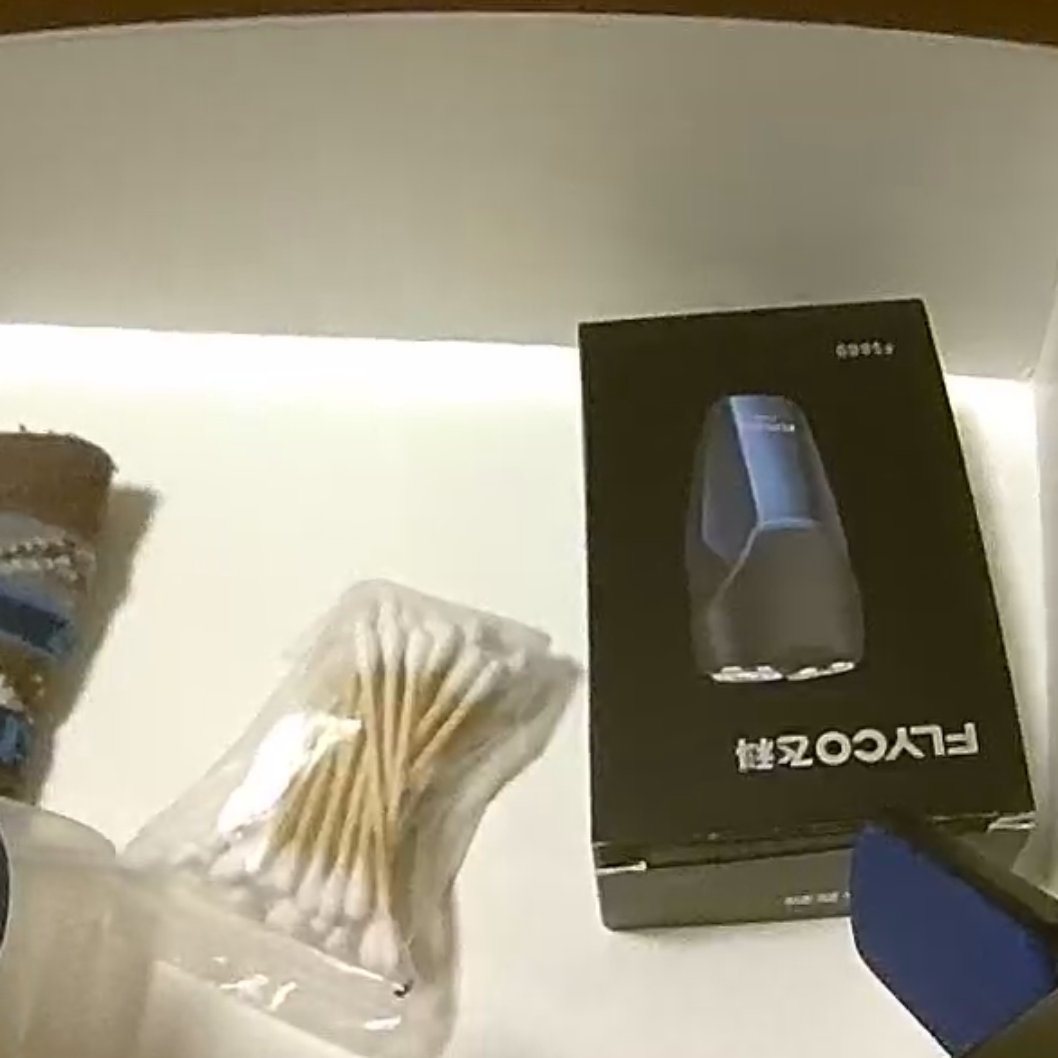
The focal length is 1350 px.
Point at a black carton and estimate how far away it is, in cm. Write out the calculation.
Location: (789, 600)
Edge pixels: (589, 626), (994, 598)
Apparent span = sqrt((994 - 589)^2 + (626 - 598)^2) = 406 px
Actual span ≈ 7.8 cm
Depth = focal length * actual span / apparent span = 1350 * 7.8 / 406 = 25.9 cm
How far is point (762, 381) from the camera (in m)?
0.279
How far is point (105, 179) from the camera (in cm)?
33.7
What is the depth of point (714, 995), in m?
0.246
